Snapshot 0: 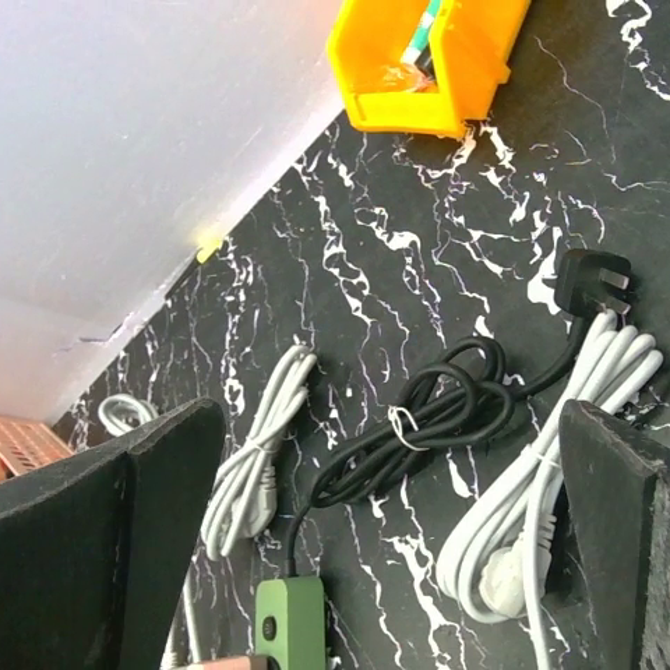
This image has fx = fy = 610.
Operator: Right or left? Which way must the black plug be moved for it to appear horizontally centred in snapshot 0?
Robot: Left
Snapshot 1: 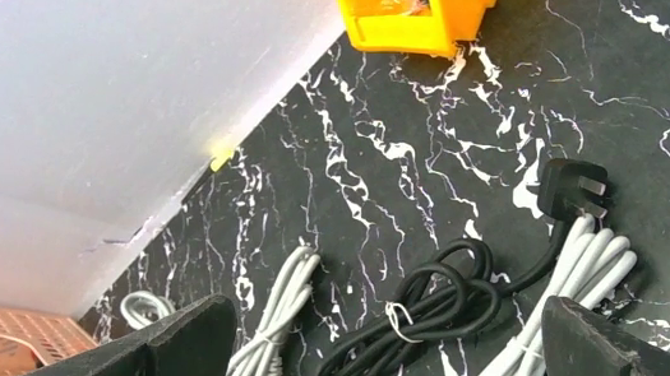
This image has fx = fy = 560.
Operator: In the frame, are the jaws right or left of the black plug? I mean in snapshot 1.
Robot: Left
